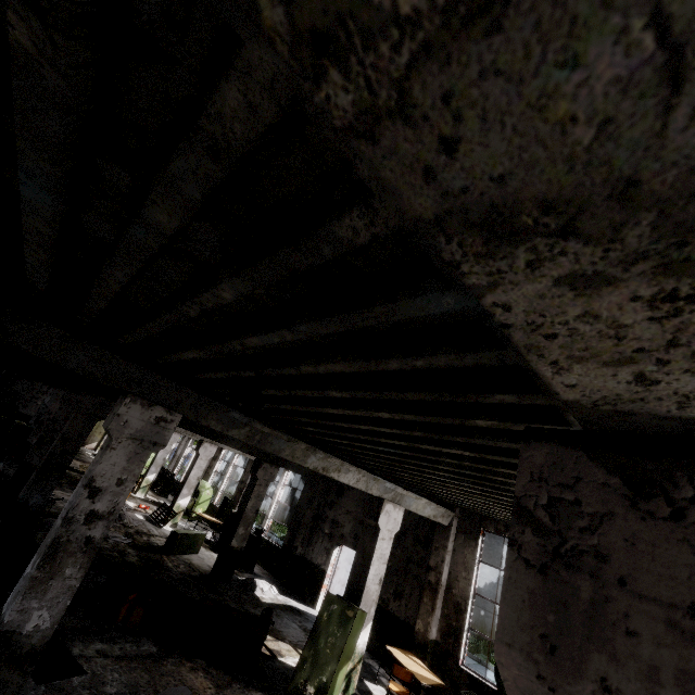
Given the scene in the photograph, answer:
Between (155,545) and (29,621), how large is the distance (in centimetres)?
983

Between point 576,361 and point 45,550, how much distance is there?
6195mm

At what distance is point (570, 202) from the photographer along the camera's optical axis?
1.21ft

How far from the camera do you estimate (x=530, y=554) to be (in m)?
0.81

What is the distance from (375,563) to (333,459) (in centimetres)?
277

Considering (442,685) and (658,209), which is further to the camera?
(442,685)

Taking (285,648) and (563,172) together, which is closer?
(563,172)

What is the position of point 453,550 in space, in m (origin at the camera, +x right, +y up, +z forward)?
(3.03, -5.81, 9.96)

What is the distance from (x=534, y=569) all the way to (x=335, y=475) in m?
7.12

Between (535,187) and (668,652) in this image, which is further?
(668,652)

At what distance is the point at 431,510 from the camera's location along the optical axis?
9.59 meters

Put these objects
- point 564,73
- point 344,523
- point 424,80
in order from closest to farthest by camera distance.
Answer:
point 564,73
point 424,80
point 344,523

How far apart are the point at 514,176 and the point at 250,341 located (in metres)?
2.77

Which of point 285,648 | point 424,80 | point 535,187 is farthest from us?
point 285,648

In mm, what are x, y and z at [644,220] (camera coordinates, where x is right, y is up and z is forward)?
(308, 131, 360)

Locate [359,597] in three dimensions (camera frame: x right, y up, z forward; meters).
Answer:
(0.27, -5.51, 7.64)

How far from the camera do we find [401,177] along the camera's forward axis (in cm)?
41

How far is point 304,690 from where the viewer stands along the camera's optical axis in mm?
6520

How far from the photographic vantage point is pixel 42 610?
13.9 ft

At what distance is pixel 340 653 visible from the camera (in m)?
6.84

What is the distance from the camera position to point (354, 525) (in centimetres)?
1272

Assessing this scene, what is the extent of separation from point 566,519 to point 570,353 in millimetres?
447

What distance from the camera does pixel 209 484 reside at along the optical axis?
19891 millimetres
